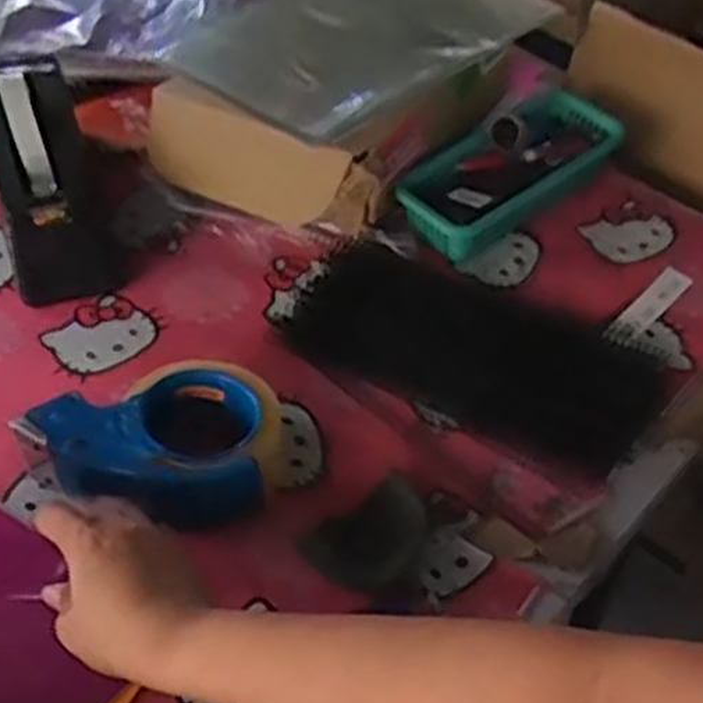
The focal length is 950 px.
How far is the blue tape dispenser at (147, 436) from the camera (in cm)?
65.1
